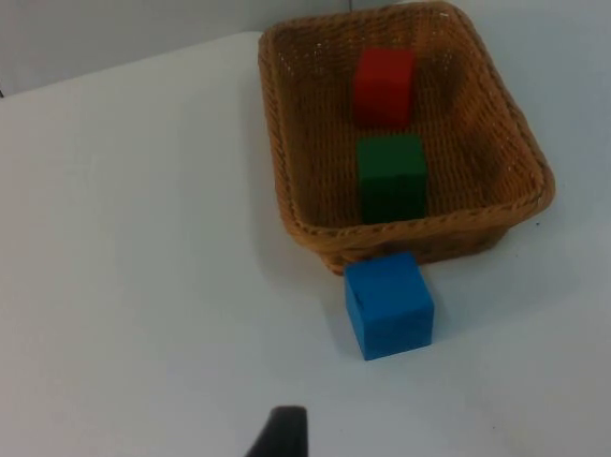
The blue cube has a width of 59 mm.
The distance from the camera to the blue cube is 427 mm.
